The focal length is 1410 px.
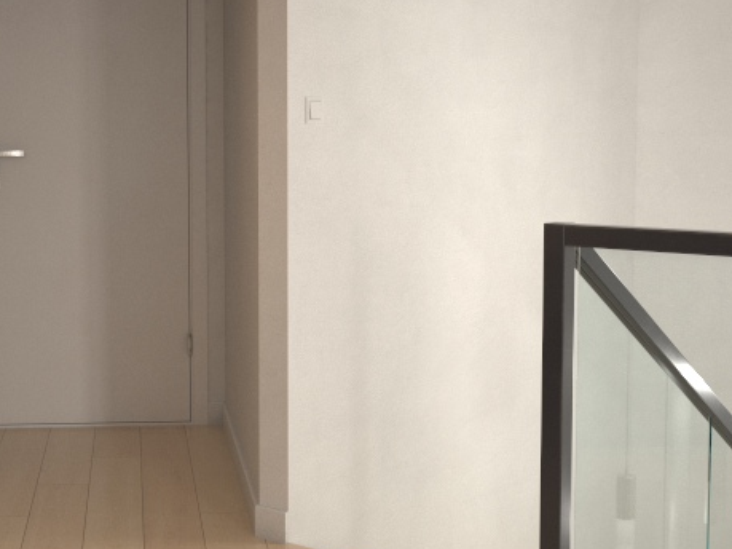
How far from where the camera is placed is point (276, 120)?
13.4 feet

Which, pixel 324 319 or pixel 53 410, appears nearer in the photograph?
pixel 324 319

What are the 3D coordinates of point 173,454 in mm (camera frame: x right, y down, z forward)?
(-716, 667, 5229)

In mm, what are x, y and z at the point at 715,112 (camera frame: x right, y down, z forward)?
(1402, -659, 5930)

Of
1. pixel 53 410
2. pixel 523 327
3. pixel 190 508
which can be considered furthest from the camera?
pixel 53 410

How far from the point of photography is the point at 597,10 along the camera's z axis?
5.54 meters

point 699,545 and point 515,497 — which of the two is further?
point 515,497

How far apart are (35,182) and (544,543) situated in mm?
2850

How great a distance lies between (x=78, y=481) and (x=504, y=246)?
1.70 meters

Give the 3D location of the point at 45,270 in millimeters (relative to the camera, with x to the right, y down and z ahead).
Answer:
(-1277, -14, 5550)

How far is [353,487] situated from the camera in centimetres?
444

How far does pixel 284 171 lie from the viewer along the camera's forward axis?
4072 mm

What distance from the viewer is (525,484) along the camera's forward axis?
5332mm

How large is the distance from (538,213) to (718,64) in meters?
1.19

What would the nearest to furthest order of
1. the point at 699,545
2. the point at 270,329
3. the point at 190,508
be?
1. the point at 699,545
2. the point at 270,329
3. the point at 190,508

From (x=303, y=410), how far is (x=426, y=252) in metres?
0.77

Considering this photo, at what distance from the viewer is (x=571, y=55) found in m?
5.40

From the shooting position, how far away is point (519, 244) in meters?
5.17

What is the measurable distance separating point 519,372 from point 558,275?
1894 mm

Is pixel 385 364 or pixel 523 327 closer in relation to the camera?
pixel 385 364

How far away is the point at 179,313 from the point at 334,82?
5.72ft

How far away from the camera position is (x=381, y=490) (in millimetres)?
4573

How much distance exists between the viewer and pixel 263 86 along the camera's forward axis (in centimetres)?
409
